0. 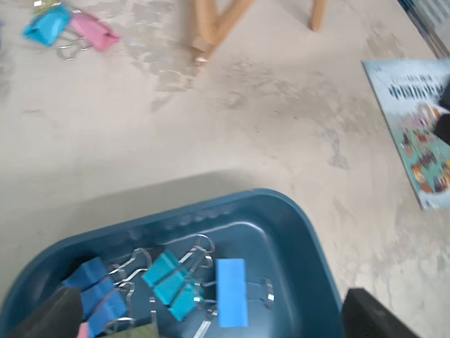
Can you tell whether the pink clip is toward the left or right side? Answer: left
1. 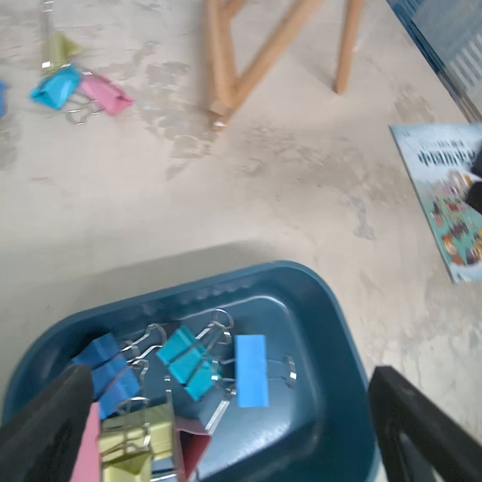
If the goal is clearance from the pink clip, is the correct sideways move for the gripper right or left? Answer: right
